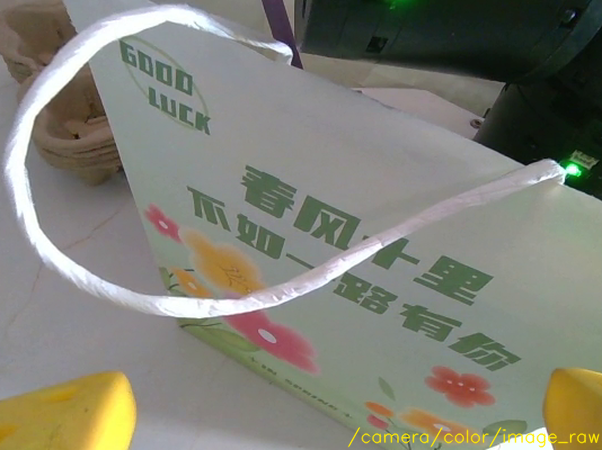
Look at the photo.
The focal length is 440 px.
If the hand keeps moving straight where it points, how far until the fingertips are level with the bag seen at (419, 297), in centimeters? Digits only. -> 5.3
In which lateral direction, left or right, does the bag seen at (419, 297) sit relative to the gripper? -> right
